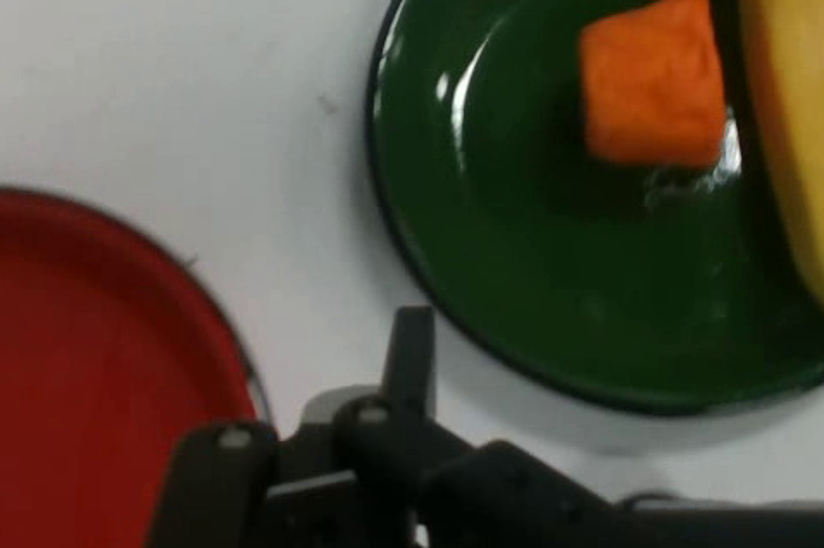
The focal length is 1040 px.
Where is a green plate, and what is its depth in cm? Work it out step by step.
Position in the image: (490, 186)
Edge pixels: (386, 215), (747, 103)
Size in the image = sqrt((747 - 386)^2 + (215 - 103)^2) = 378 px
Actual size: about 14.7 cm
Distance from the camera = focal length * actual size / size in the image = 1040 * 14.7 / 378 = 40.4 cm
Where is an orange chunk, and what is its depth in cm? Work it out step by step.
Position in the image: (654, 81)
Edge pixels: (647, 6), (658, 166)
Size in the image = sqrt((658 - 647)^2 + (166 - 6)^2) = 160 px
Actual size: about 5.7 cm
Distance from the camera = focal length * actual size / size in the image = 1040 * 5.7 / 160 = 37.0 cm
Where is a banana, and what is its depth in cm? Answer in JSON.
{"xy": [814, 68], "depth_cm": 37.1}
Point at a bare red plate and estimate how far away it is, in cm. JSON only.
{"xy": [56, 374], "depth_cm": 37.6}
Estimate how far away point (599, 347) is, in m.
0.37
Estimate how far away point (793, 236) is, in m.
0.37
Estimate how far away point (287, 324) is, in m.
0.39
